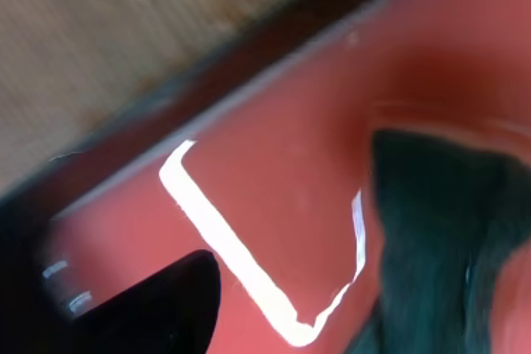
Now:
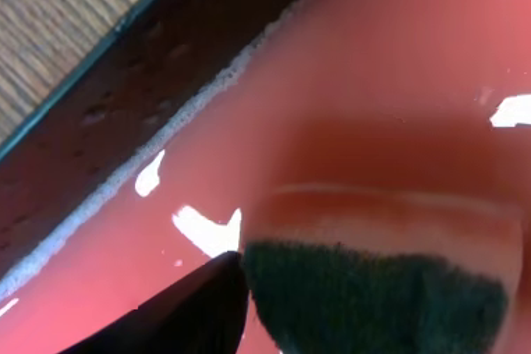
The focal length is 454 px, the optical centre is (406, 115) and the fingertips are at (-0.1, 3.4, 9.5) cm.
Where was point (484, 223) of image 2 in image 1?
out of view
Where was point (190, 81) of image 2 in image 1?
[344, 4]
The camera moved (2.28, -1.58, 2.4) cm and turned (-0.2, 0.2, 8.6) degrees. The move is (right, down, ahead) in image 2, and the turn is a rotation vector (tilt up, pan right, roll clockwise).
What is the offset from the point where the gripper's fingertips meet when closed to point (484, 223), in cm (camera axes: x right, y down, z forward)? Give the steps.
Match in image 1: out of view, so can't triangulate
Estimated depth ≈ 8.5 cm
Right of the camera = (x − centre x) × depth ÷ focal length = (484 − 406) × 8.5 ÷ 454 = 1.5 cm
Down from the camera = (y − centre y) × depth ÷ focal length = (223 − 115) × 8.5 ÷ 454 = 2.0 cm
Offset = (right, down, depth) − fingertips = (1.5, 2.0, 8.5) − (-0.1, 3.4, 9.5) = (1.6, -1.4, -1.0) cm
Would closing now pinch that exact spot? maybe
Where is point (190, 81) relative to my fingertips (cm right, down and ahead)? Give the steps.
Match in image 1: (344, 4)
Lens distortion: small
Corrected for the turn = (344, 4) rotated by (0.2, -0.2, -8.6) degrees = (326, 13)
Disparity in x = 326 − 190 = 136 px
Pixels from centre = 326 − 406 = -80 px
Depth = (focal length × move right − pixels from centre × move ahead) ÷ disparity = (454 × 2.28 − (-80) × 2.4) ÷ 136 = (1035.12 − (-192)) ÷ 136 = 1227.12 ÷ 136 = 9.0 cm
Right of the camera = (x − centre x) × depth ÷ focal length = (190 − 406) × 9.0 ÷ 454 = -4.3 cm
Down from the camera = (y − centre y) × depth ÷ focal length = (81 − 115) × 9.0 ÷ 454 = -0.7 cm
Offset = (right, down, depth) − fingertips = (-4.3, -0.7, 9.0) − (-0.1, 3.4, 9.5) = (-4.2, -4.1, -0.5) cm
Would closing now pinch that exact spot? no
